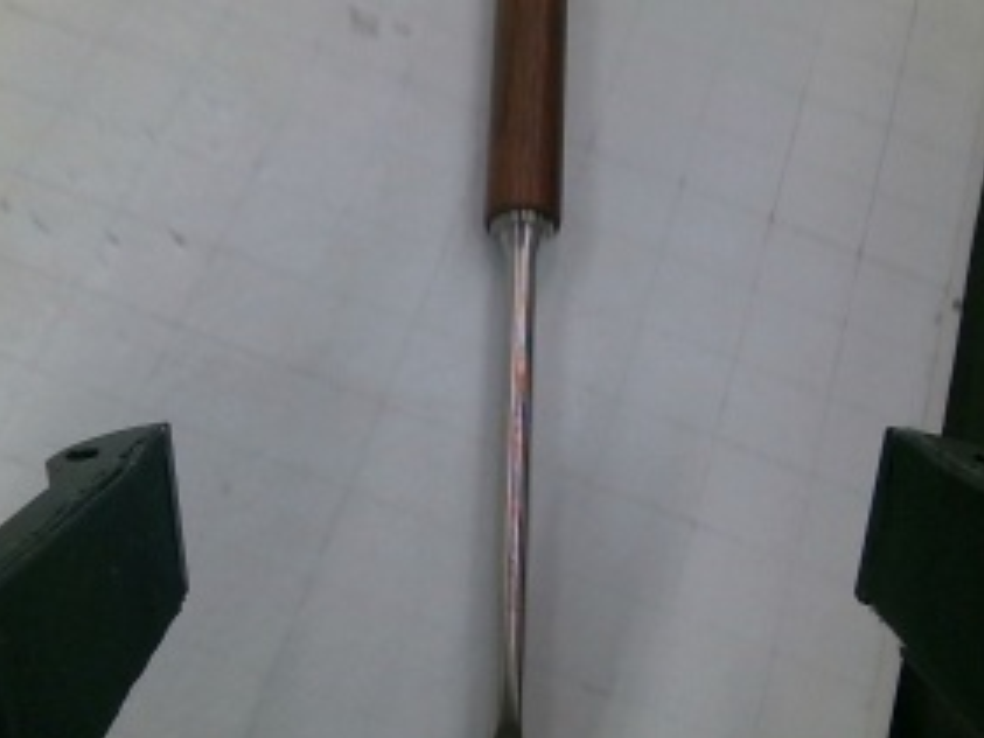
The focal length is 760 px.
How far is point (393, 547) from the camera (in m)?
0.158
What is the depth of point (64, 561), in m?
0.070
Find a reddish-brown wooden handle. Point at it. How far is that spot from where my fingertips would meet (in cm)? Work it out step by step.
Where the fingertips would meet: at (509, 470), depth ≈ 11.4 cm
Reddish-brown wooden handle: at (523, 169), depth ≈ 16.8 cm
Forward = object depth − fingertip depth = 16.8 − 11.4 = 5.4 cm
Right of the fingertips ≈ 0.8 cm
Down from the fingertips ≈ -6.3 cm
Distance = √(forward² + right² + down²) = √(5.4² + 0.8² + (-6.3)²) = 8.3 cm
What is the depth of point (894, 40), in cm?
20.6
